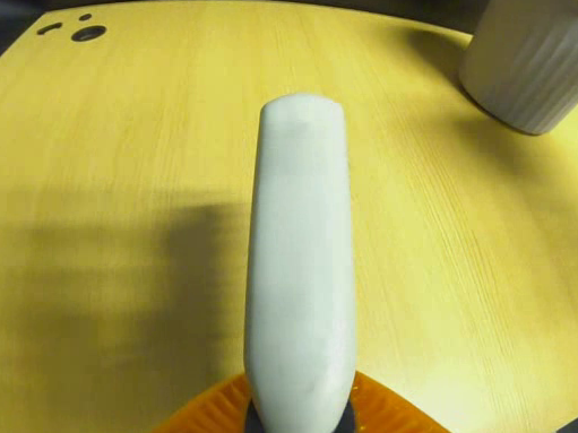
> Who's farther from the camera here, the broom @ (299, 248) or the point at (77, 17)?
the point at (77, 17)
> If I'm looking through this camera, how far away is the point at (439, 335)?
243mm
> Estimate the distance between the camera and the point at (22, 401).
166mm
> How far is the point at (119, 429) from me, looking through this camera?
173mm
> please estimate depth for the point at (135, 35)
422mm
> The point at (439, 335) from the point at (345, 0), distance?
619mm
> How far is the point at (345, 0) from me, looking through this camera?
538mm
